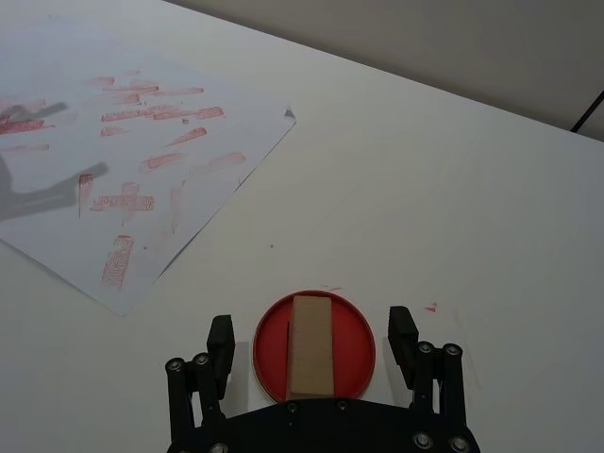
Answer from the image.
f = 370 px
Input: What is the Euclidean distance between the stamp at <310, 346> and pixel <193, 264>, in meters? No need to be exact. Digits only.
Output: 0.10
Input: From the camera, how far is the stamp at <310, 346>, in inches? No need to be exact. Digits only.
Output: 7
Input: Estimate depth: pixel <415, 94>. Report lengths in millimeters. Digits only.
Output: 329
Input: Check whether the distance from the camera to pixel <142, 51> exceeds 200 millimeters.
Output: Yes
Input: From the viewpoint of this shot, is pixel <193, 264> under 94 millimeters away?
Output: No
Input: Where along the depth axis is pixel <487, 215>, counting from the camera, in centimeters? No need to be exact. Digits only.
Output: 26
